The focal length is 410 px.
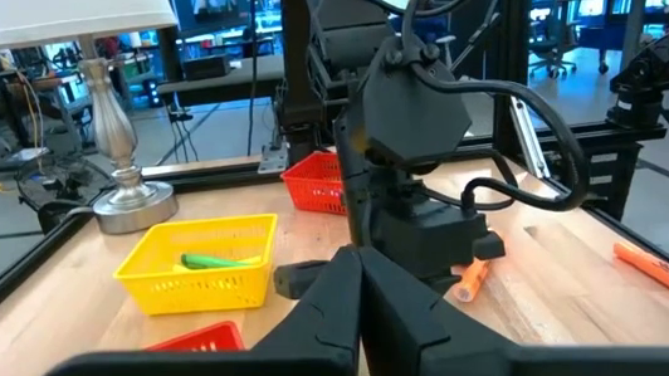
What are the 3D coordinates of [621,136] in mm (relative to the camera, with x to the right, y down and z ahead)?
(494, -89, 722)

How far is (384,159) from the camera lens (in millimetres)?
274

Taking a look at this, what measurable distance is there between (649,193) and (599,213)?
213.4 centimetres

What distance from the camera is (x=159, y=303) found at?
0.40 meters

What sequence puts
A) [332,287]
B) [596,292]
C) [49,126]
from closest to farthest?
[332,287] < [596,292] < [49,126]

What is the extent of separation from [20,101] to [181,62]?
3305 millimetres

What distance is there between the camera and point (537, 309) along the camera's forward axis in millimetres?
372

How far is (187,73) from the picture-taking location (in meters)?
1.08

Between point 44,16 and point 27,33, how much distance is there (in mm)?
27

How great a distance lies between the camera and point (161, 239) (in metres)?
0.47

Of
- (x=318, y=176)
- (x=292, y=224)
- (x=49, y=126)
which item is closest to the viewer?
(x=292, y=224)

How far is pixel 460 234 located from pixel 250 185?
0.52 metres

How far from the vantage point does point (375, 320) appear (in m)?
0.08

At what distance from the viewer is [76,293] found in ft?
1.51

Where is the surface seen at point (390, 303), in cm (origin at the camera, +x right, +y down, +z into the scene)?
(1.0, 2.1, 7.3)

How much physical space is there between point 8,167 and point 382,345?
428.4cm

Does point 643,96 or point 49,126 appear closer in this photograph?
point 643,96

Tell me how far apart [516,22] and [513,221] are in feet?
1.08

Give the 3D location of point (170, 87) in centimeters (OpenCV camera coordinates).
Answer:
(-44.2, -27.0, 107.0)

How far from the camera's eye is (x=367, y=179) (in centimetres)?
30.3

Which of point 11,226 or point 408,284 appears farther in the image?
point 11,226

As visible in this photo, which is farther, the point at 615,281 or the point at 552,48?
the point at 552,48

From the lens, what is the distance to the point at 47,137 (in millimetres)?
3419
